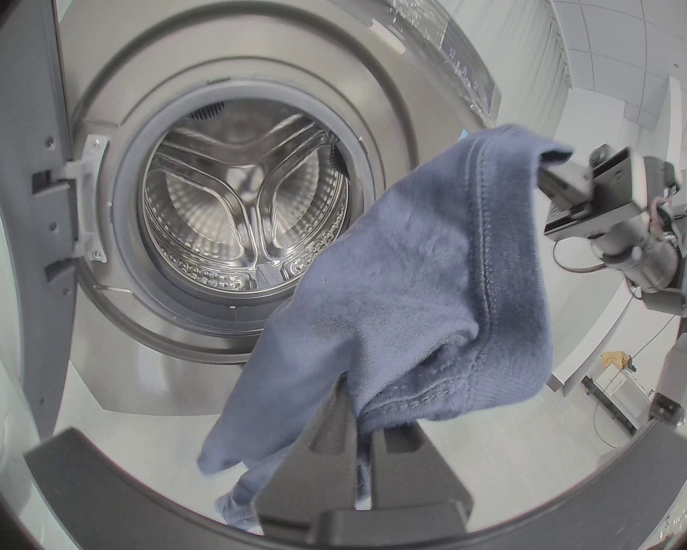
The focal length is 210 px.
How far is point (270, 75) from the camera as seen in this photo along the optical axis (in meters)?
0.142

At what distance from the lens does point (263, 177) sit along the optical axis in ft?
1.445

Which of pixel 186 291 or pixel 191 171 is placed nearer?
pixel 186 291

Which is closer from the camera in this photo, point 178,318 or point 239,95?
point 239,95

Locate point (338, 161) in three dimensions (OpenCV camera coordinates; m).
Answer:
(-0.009, -0.156, 0.267)

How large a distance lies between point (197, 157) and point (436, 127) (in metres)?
0.459

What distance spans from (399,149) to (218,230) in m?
0.445

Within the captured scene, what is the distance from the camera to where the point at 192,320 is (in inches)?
9.98

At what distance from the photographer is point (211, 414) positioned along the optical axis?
1.268 ft

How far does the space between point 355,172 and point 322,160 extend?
0.319 meters

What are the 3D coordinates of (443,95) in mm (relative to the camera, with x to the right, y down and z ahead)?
(132, -240, 207)

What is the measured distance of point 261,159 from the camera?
1.367 ft

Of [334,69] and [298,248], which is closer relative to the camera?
[334,69]

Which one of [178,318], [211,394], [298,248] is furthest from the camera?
[298,248]

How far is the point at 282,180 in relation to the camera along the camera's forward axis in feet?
1.531

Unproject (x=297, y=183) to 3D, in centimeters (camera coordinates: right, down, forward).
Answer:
(-11.8, -22.8, 50.2)

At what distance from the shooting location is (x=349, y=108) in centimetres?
19.4

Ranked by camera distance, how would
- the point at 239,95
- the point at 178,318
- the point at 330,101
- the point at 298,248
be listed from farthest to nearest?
1. the point at 298,248
2. the point at 178,318
3. the point at 330,101
4. the point at 239,95

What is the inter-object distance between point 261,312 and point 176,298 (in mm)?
128

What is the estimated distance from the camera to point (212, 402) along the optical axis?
0.363 m

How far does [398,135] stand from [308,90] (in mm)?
127

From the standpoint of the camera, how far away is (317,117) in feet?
0.597

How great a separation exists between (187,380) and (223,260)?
309 mm
